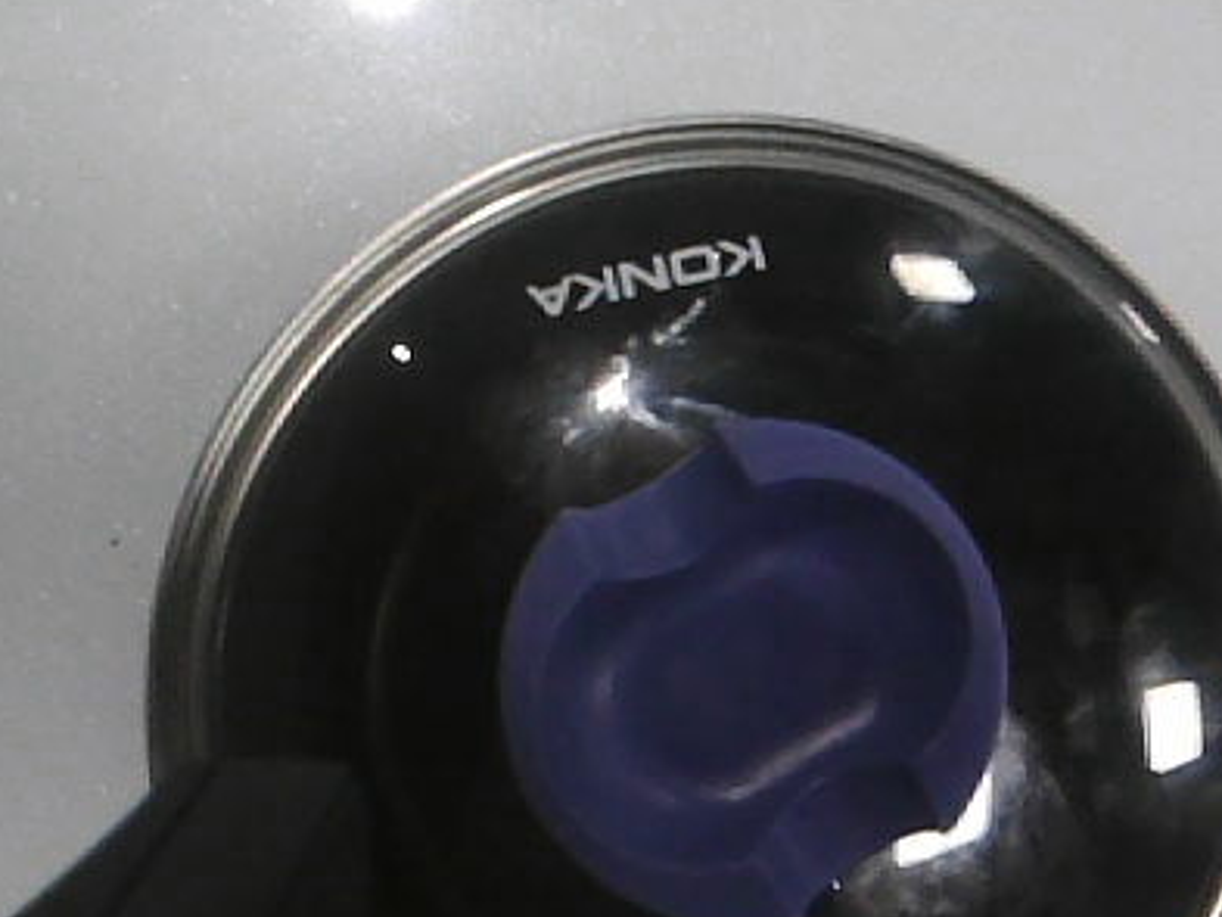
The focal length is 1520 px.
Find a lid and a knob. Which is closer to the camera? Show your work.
Lid: at (1074, 477), depth ≈ 23.5 cm
Knob: at (754, 666), depth ≈ 18.7 cm
Compare the depths: 18.7 < 23.5
Answer: knob
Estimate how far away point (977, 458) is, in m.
0.232
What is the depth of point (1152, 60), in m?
0.341
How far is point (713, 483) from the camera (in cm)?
18.9
